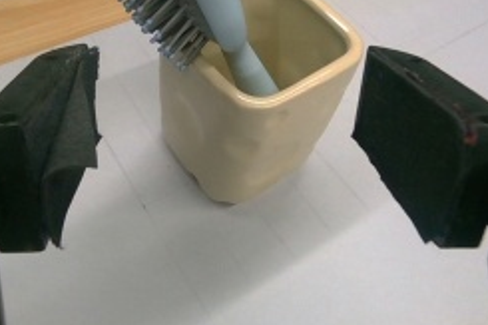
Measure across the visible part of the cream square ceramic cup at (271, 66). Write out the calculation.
Physical size ≈ 12.2 cm
Opposite edges: (184, 166), (325, 5)
Apparent size = √((325 − 184)² + (166 − 5)²) = 214 px
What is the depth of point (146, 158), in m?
0.285
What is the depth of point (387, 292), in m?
0.246
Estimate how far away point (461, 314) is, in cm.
24.2
